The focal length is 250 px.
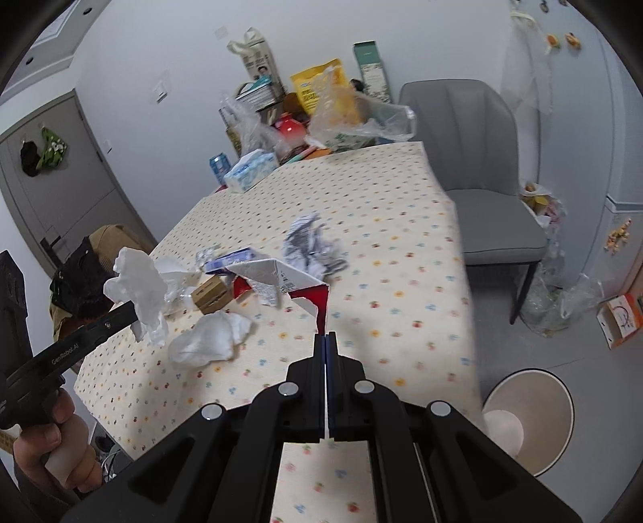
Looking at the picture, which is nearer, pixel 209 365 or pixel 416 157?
pixel 209 365

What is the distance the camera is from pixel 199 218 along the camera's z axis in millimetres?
611

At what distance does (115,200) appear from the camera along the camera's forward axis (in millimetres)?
1320

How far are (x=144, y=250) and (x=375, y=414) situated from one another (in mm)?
859

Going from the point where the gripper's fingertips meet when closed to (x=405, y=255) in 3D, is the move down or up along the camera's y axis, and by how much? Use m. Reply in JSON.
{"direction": "up", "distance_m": 0.059}

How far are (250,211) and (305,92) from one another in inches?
20.99

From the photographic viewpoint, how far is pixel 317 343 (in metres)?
0.109

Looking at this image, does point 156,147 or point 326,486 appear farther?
point 156,147

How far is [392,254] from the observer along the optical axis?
0.876 ft

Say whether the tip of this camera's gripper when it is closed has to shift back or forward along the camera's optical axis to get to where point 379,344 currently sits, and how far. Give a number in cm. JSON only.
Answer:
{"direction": "forward", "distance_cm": 6.7}

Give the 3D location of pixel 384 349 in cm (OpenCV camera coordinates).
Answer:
(5.1, 6.0, 19.1)

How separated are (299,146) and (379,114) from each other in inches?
12.88

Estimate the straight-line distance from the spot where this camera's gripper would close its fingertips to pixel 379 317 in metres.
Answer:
0.100

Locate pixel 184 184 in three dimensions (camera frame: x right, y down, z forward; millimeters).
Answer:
(-832, -557, 1261)

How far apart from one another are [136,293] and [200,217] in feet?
1.751

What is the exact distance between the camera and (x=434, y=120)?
2.370 ft

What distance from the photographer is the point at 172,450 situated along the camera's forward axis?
46 mm

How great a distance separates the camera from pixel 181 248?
1.657 feet

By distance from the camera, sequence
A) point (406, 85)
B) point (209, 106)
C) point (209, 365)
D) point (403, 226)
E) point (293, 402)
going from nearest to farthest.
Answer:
point (293, 402) → point (209, 365) → point (403, 226) → point (406, 85) → point (209, 106)

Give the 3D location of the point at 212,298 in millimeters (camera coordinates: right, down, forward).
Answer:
(-134, 28, 283)

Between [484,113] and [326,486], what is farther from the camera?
[484,113]

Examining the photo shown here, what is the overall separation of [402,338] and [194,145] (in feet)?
4.547

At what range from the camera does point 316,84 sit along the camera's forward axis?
40.9 cm

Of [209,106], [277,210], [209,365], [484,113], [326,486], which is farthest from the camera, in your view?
[209,106]

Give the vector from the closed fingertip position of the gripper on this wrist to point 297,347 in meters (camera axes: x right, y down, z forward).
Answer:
(-0.023, 0.029, 0.091)

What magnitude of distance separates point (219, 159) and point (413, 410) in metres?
0.865

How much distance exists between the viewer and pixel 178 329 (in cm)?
29.5
